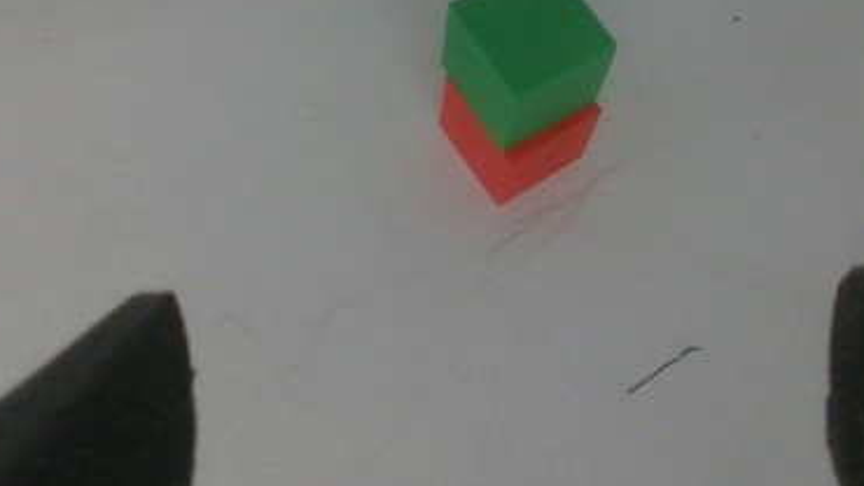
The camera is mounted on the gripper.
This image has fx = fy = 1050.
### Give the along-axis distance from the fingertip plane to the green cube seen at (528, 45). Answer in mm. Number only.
287

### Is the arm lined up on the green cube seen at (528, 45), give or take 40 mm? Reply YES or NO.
NO

